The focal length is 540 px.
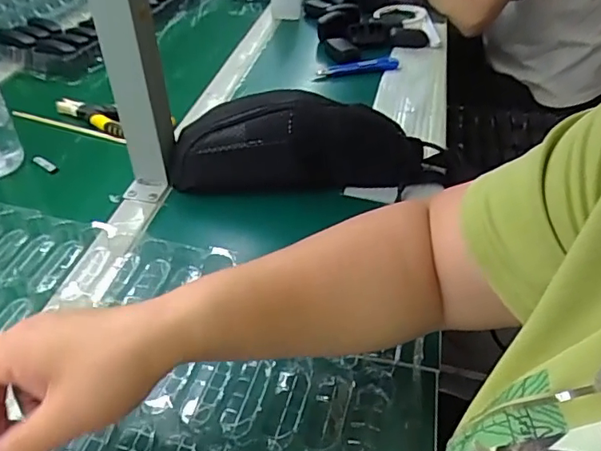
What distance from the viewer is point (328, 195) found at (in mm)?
594

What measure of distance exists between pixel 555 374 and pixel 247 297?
0.172m

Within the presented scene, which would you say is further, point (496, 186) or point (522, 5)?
point (522, 5)

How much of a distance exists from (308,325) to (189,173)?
0.279m

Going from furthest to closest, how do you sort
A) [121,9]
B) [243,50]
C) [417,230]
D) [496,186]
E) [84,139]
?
[243,50] > [84,139] > [121,9] > [417,230] > [496,186]

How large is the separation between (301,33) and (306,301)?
65.0 centimetres

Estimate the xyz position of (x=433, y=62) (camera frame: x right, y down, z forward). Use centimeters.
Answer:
(21.0, -25.7, 84.6)

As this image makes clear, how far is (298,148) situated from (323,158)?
1.15 inches

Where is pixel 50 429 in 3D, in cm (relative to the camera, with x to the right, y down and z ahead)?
(-13.1, 10.7, 28.1)

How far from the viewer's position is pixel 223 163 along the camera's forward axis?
0.566m

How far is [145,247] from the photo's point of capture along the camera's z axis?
1.632 feet

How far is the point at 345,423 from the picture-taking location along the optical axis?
39.2 centimetres

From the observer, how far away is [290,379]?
419 millimetres

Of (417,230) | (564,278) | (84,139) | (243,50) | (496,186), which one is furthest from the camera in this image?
(243,50)

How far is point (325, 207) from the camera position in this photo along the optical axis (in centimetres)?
59.8

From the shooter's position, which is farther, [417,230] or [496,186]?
[417,230]

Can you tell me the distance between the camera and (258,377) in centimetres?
42.1

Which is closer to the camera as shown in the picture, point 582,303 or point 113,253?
point 582,303

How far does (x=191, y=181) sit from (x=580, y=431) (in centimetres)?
44.1

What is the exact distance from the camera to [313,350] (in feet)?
1.203

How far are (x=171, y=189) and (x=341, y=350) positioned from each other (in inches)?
11.60

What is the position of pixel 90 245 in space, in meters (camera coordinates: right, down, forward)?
(-0.203, 0.019, 0.517)

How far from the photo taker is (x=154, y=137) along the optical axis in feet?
1.839
